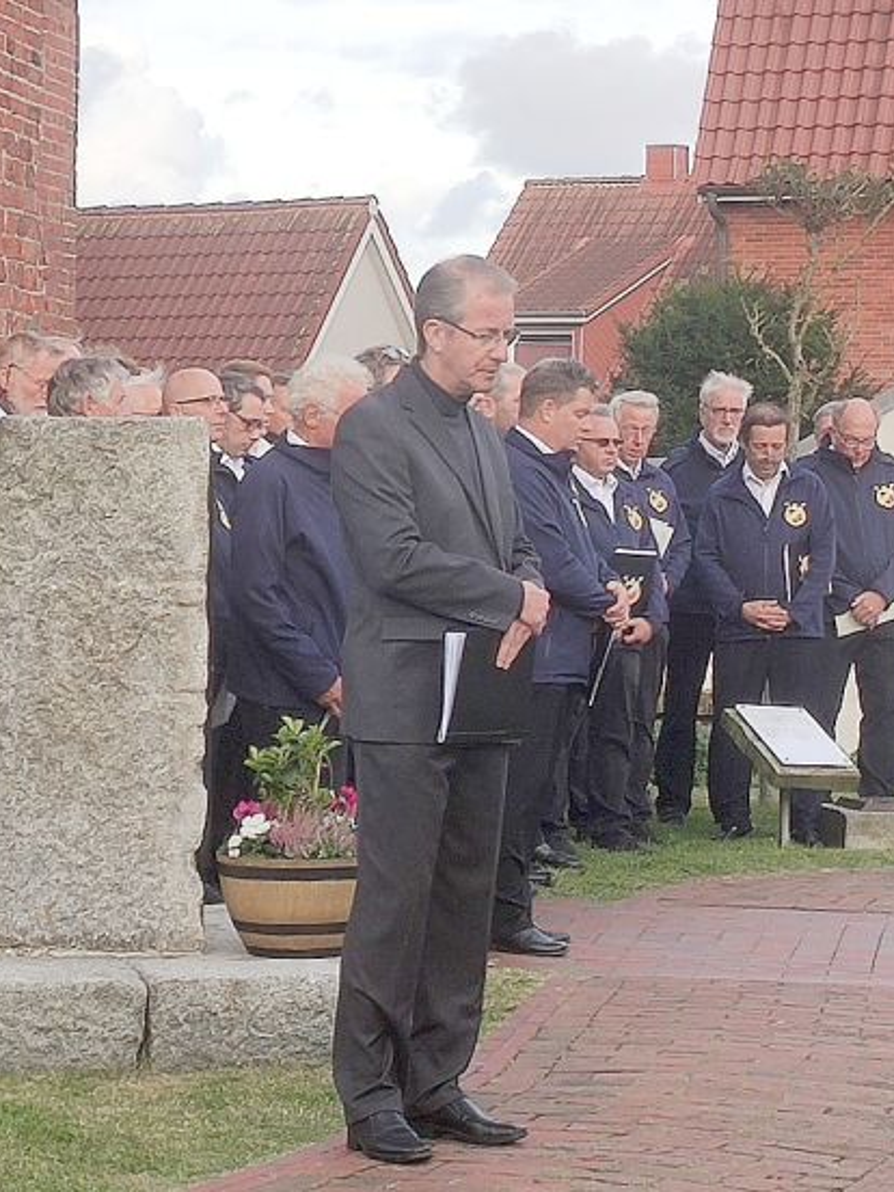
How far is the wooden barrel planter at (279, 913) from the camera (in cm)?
795.3
